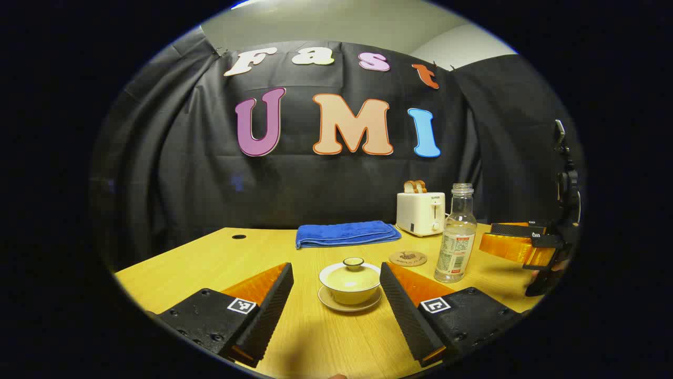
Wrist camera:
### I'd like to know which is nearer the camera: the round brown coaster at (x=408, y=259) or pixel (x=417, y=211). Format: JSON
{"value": "round brown coaster at (x=408, y=259)"}

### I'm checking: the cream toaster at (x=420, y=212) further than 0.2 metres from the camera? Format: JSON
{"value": true}

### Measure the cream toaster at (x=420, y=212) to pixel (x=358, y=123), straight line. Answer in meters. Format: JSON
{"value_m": 0.477}

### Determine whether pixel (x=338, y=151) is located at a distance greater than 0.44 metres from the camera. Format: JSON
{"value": true}

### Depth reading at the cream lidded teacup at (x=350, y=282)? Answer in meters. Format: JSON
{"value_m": 0.168}

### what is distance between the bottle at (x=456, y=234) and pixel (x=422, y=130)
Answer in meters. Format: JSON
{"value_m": 0.677}

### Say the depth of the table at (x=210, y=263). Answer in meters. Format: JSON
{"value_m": 0.274}

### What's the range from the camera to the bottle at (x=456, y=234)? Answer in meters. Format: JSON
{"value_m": 0.197}

